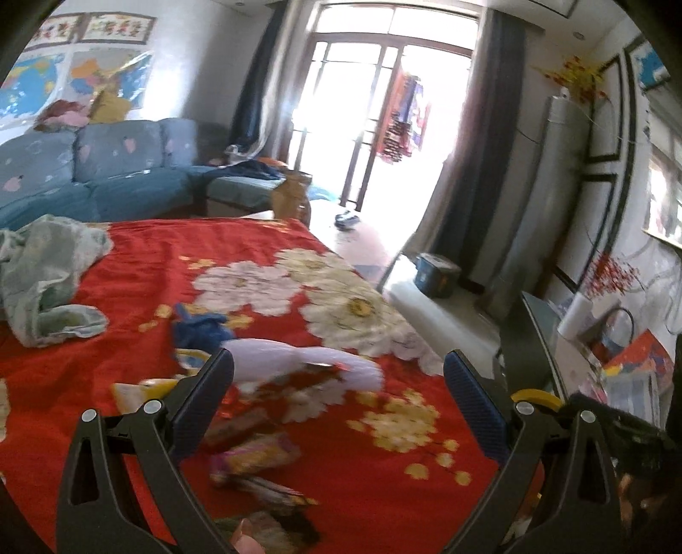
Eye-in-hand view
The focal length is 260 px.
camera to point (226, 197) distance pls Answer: 173.8 centimetres.
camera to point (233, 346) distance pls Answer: 21.4 centimetres.
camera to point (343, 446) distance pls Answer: 19.4 centimetres.
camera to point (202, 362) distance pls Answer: 21.2 centimetres.
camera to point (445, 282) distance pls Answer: 178.5 centimetres.
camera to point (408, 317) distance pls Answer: 153.7 centimetres.
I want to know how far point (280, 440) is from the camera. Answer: 17.4 centimetres.
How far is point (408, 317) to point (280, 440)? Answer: 144.2 centimetres.
